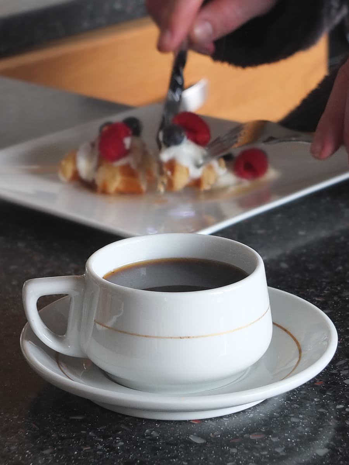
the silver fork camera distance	0.76 m.
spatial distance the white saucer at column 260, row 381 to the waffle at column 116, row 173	0.31 m.
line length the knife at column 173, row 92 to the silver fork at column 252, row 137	0.17 m.
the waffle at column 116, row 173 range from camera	0.79 m.
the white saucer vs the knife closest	The white saucer.
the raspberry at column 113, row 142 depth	0.81 m.
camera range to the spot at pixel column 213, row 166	0.80 m.
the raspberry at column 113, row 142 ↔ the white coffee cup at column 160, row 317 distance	0.34 m.
